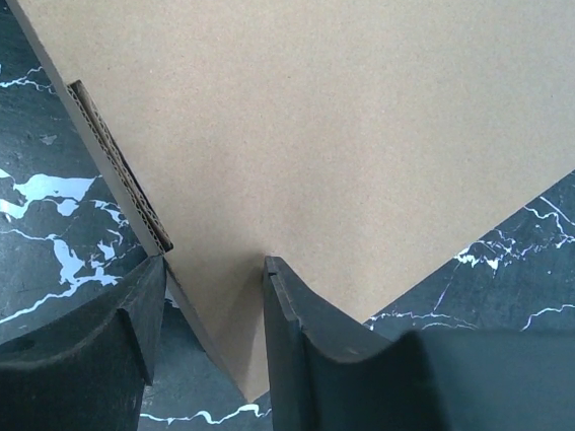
**Question:** How much is the distance from the point at (490, 197) to the point at (127, 121)?
[A] 14.6 centimeters [B] 8.4 centimeters [C] 4.9 centimeters [D] 25.2 centimeters
**Answer:** [A] 14.6 centimeters

**Question:** Please report the distance between the lens and the point at (334, 316).
[A] 4.9 centimeters [B] 9.3 centimeters
**Answer:** [B] 9.3 centimeters

**Question:** closer one? the point at (325, 128) / the point at (546, 56)
[A] the point at (325, 128) [B] the point at (546, 56)
**Answer:** [A] the point at (325, 128)

**Question:** What's the depth to the point at (490, 197)?
[A] 19.0 centimeters [B] 40.9 centimeters
**Answer:** [A] 19.0 centimeters

**Question:** Compare the depth of the point at (394, 174) and the point at (189, 229); which is closer to the camera?
[A] the point at (394, 174) [B] the point at (189, 229)
**Answer:** [B] the point at (189, 229)

